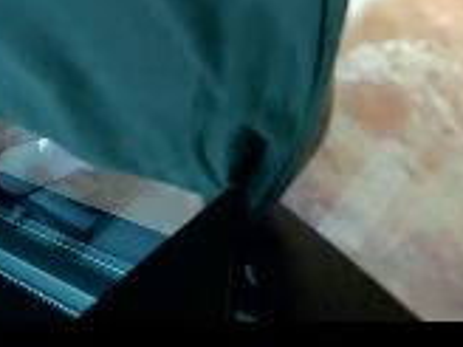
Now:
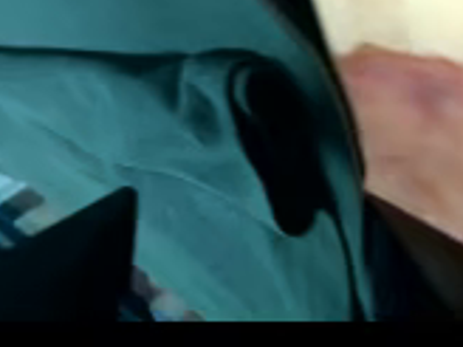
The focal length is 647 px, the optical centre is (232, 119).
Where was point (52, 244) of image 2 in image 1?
on the gripper
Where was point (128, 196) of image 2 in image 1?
on the gripper
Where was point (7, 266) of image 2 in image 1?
on the gripper
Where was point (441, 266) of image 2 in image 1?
on the gripper
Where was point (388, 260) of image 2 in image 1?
on the gripper
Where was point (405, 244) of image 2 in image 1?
on the gripper
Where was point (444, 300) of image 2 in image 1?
on the gripper
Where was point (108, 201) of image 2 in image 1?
on the gripper
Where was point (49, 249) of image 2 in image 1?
on the gripper
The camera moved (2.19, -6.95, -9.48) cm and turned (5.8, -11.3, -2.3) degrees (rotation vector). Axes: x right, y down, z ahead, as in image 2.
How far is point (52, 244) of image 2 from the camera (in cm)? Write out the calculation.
Same point in image 1: it moves with the camera, so can't triangulate
Estimated depth ≈ 12.7 cm
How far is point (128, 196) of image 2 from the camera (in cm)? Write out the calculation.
Same point in image 1: it moves with the camera, so can't triangulate
Estimated depth ≈ 15.8 cm
